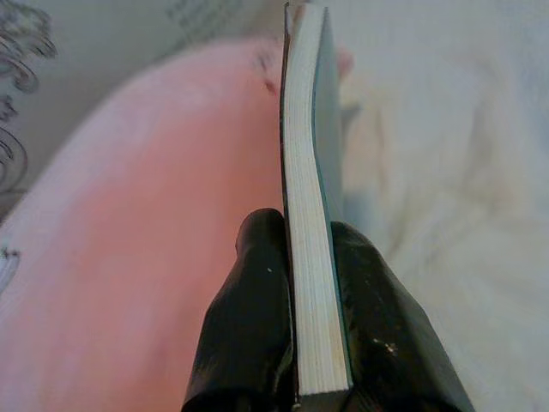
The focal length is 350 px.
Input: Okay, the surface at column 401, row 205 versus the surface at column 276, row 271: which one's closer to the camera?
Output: surface at column 276, row 271
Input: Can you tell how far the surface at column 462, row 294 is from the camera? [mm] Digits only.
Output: 208
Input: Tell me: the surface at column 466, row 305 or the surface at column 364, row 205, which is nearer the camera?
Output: surface at column 466, row 305
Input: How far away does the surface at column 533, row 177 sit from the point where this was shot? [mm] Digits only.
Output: 251
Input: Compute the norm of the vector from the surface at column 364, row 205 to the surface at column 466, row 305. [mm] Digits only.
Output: 110
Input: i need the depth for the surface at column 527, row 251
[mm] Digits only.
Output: 214
